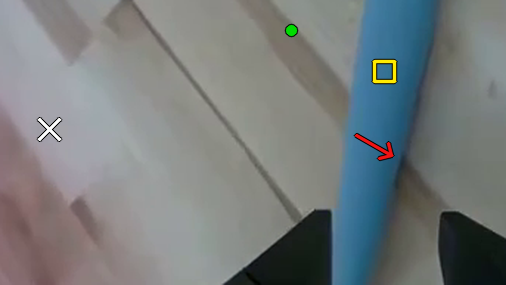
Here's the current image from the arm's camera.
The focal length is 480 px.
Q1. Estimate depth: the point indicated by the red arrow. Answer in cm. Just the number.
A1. 14.5

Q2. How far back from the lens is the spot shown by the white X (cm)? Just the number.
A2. 23.4

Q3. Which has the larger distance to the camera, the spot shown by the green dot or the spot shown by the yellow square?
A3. spot shown by the green dot

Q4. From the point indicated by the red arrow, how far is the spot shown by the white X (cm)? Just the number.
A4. 16.0

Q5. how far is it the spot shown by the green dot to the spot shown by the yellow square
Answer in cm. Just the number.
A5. 4.2

